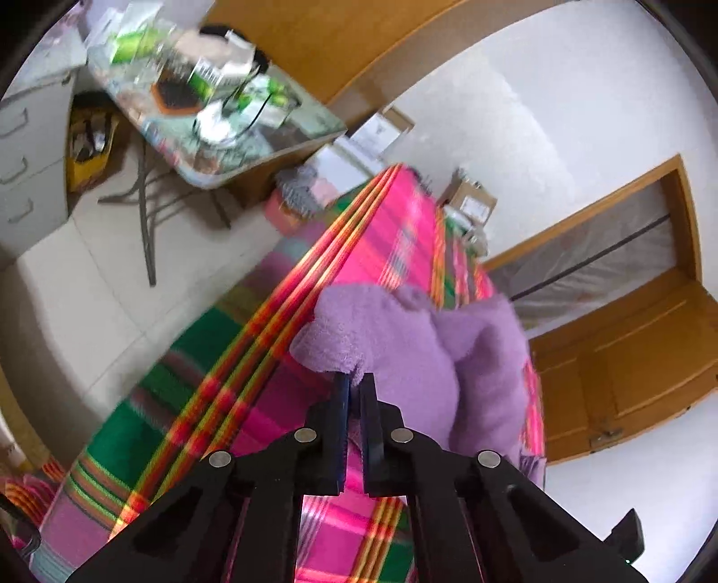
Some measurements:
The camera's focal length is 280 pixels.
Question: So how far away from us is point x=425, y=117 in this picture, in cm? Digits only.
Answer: 106.6

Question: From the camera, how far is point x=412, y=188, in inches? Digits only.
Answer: 19.3

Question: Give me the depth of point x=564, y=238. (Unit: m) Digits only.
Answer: 1.328

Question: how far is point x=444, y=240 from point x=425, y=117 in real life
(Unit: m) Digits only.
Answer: 0.991

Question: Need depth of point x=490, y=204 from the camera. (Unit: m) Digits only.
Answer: 1.097

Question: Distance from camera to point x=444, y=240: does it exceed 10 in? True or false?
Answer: true

